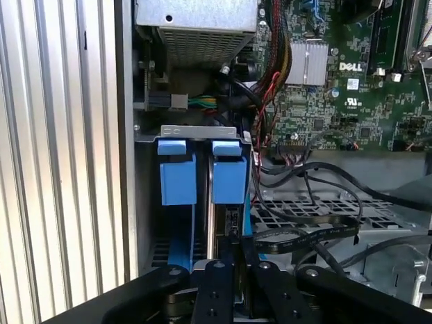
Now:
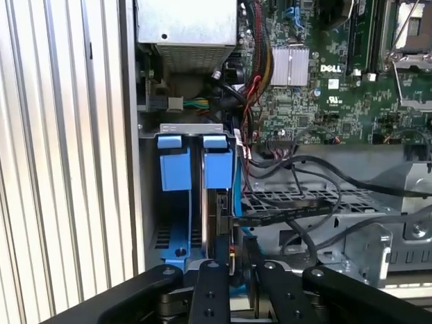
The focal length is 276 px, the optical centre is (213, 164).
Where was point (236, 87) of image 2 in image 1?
[248, 84]
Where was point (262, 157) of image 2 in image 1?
[271, 162]
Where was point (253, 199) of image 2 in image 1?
[262, 209]
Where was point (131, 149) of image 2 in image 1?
[125, 155]
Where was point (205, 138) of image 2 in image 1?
[214, 143]
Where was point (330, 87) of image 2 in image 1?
[349, 87]
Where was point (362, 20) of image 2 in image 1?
[389, 13]
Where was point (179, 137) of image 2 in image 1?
[183, 142]
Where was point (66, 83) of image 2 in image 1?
[57, 76]
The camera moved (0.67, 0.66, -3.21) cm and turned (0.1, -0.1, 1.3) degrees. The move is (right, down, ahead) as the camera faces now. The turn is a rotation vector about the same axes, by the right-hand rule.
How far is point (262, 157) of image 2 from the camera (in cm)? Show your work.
Same point in image 1: (271, 162)
Lens distortion: small
With the camera's turn undone = (271, 162) rotated by (-0.1, 0.1, -1.3) degrees = (271, 161)
Shift in x = 271 − 262 = 9 px, too small to triangulate
Depth ≈ 35.2 cm
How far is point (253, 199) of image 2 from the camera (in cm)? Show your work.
Same point in image 1: (262, 209)
Lens distortion: small
With the camera's turn undone = (262, 209) rotated by (-0.1, 0.1, -1.3) degrees = (264, 208)
Shift in x = 264 − 253 = 11 px
Pixels from centre = 264 − 213 = 51 px
Depth = (focal length × move right − pixels from centre × move ahead) / shift = (276 × 0.67 − 51 × (-3.21)) / 11 = (184.92 − (-163.71)) / 11 = 348.63 / 11 = 31.7 cm
